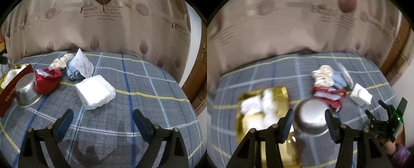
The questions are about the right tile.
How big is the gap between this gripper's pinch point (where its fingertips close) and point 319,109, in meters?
0.082

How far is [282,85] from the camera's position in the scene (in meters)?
0.286

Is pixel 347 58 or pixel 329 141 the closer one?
pixel 329 141

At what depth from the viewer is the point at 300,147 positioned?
17.7 centimetres

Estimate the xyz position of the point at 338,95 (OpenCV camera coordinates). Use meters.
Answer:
(0.088, 0.020, 0.227)

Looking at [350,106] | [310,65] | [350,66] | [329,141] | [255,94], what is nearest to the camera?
[329,141]

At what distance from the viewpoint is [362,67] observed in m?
0.400

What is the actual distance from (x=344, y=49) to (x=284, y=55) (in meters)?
0.356

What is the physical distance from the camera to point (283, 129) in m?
0.072

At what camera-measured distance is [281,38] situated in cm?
29.0

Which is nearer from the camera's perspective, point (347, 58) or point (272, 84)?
point (272, 84)

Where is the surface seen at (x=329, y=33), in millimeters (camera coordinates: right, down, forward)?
(101, -271, 303)

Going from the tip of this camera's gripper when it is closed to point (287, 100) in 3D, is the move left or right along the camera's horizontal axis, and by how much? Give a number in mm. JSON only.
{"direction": "left", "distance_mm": 57}

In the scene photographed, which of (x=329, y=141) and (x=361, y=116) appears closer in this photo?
(x=329, y=141)

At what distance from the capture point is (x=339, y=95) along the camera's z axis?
0.231 metres

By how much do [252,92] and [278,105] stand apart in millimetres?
102

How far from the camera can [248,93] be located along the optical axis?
0.207m

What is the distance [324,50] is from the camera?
0.403 m

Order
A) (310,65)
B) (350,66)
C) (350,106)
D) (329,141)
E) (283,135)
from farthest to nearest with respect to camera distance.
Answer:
(350,66)
(310,65)
(350,106)
(329,141)
(283,135)

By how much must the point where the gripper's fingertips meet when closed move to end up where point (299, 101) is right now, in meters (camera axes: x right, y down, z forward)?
(-0.030, 0.007, 0.127)

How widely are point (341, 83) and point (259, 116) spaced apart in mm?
300

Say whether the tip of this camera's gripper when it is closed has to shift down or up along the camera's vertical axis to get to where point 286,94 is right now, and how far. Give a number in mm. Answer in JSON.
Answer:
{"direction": "up", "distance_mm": 21}

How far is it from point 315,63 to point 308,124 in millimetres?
277

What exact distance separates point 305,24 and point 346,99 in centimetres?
36.0

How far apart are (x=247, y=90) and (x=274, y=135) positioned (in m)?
0.293

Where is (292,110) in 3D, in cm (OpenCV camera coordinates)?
(-2.4, 3.2, 11.3)

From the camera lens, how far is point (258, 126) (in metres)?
0.152
